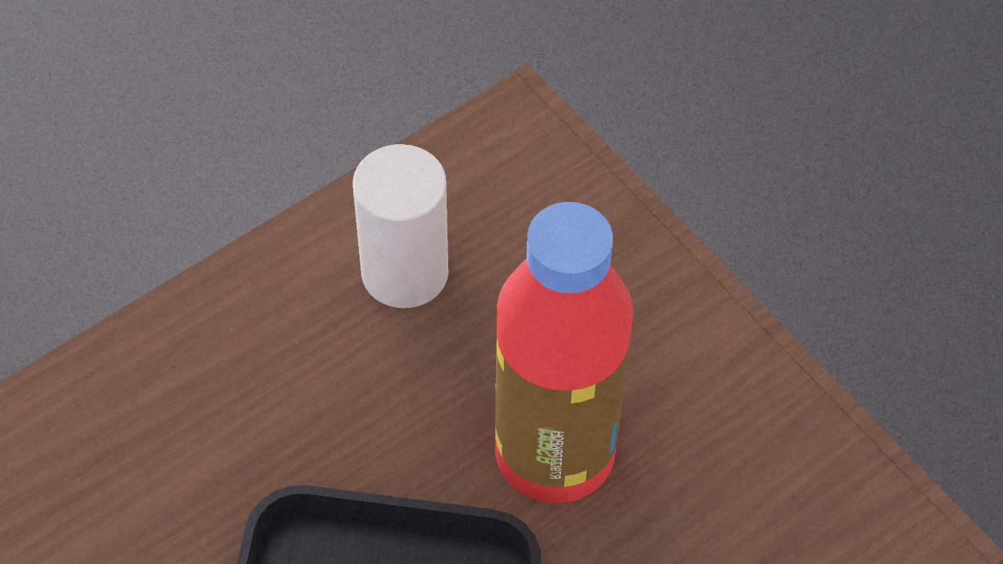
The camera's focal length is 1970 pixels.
- est. distance the bottle near (561, 357) to the cylinder near (402, 225): 4.8 inches
- camera depth of the cylinder: 31.7 inches
- grip width for the cylinder: 1.5 inches
